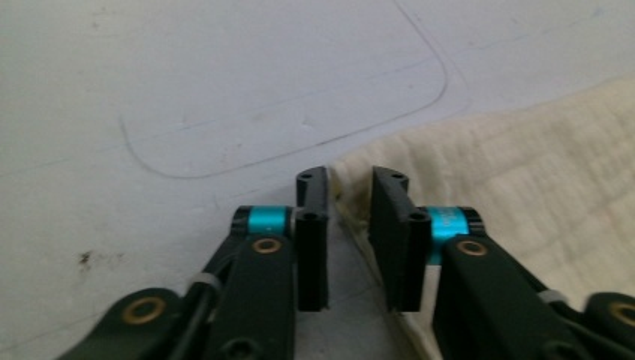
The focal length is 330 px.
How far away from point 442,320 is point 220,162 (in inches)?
3.48

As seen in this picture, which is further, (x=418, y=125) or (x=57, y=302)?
(x=418, y=125)

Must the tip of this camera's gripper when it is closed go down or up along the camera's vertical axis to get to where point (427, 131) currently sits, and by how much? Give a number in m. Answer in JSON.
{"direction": "up", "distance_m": 0.025}

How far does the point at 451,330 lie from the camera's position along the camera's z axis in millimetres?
66

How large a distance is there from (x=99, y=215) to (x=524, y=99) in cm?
18.2

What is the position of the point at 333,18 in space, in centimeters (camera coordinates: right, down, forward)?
(0.8, -8.2, 16.6)

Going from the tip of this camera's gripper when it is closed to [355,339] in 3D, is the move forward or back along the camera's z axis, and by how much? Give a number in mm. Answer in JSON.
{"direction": "back", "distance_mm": 17}

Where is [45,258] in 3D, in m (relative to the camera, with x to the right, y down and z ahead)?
(-0.083, 0.024, 0.099)

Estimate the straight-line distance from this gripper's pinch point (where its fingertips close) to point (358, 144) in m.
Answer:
0.028

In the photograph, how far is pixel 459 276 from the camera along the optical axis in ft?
0.203

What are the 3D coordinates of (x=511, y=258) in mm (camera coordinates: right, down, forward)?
(40, 16, 67)

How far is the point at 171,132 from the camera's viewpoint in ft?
0.408

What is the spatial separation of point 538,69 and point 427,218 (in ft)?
0.464

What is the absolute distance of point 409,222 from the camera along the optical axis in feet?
0.234

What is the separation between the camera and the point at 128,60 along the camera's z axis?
14.0 cm

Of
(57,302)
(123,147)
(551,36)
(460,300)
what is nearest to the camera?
(460,300)

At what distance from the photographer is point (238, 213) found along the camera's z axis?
3.11 inches

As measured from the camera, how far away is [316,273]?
7.4 centimetres

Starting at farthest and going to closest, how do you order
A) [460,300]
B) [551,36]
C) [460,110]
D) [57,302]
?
[551,36] > [460,110] > [57,302] > [460,300]

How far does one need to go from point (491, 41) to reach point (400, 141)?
0.104 m

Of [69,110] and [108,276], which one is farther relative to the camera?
[69,110]

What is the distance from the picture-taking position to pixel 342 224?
9.7 cm

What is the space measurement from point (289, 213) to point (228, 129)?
63 millimetres

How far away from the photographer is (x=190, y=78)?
0.138 metres

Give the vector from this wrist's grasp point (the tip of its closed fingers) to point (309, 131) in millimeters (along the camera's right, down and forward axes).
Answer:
(-13, -27, 17)

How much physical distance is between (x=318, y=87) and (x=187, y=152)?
61mm
